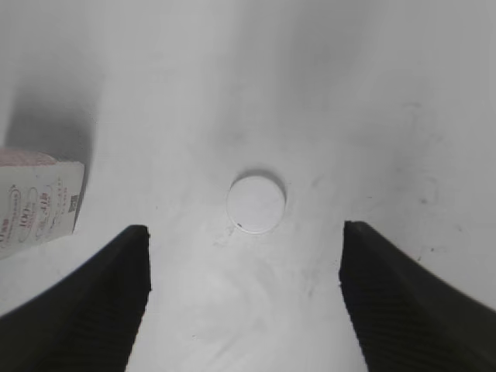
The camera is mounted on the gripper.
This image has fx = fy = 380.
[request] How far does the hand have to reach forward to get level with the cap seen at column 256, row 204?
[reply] 12.0 cm
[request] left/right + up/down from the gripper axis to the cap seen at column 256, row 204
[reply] right by 0.9 cm / down by 5.0 cm
